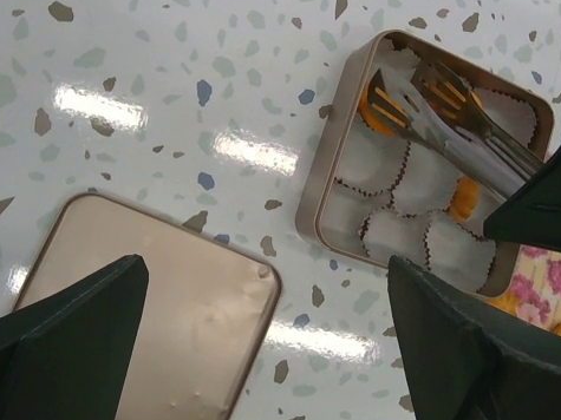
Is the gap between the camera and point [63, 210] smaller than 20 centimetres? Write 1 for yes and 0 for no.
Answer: 0
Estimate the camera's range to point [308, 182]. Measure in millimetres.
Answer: It's about 394 millimetres away.
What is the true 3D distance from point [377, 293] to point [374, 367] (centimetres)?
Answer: roughly 6.8 centimetres
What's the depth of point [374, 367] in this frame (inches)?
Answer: Depth: 16.6 inches.
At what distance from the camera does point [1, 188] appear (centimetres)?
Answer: Roughly 34.5 centimetres.
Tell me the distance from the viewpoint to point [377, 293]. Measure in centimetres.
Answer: 42.0 centimetres.
